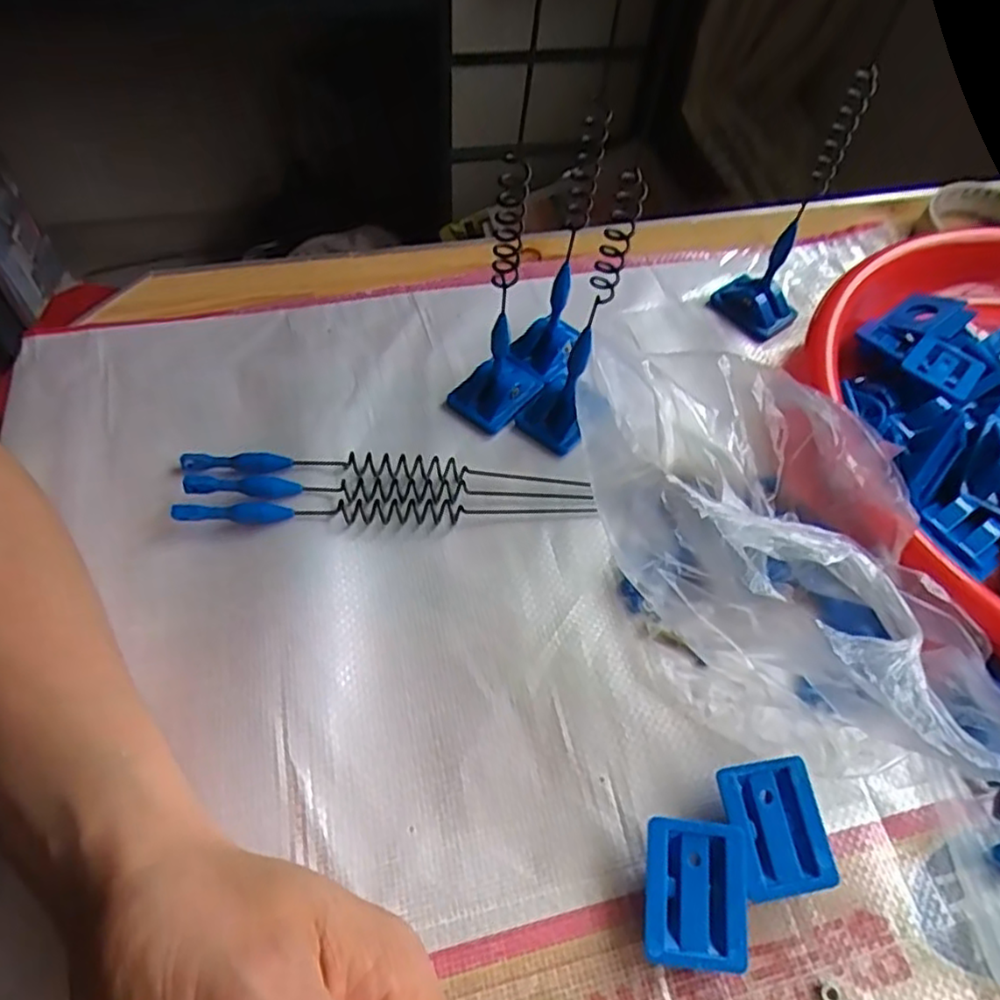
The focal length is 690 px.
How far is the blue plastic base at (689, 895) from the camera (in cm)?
24.0
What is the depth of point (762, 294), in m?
0.346
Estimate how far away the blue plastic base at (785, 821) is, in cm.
25.4
